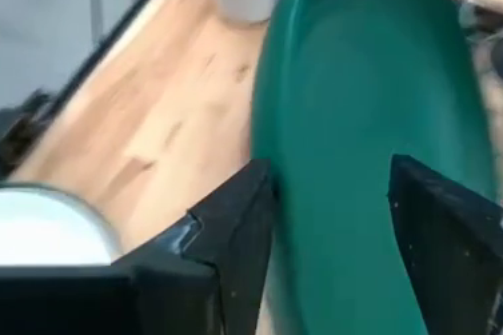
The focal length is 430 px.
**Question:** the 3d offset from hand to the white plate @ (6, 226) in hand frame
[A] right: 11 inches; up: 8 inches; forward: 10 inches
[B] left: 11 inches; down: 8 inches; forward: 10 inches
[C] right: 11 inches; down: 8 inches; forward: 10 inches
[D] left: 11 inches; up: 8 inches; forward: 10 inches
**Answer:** [B] left: 11 inches; down: 8 inches; forward: 10 inches

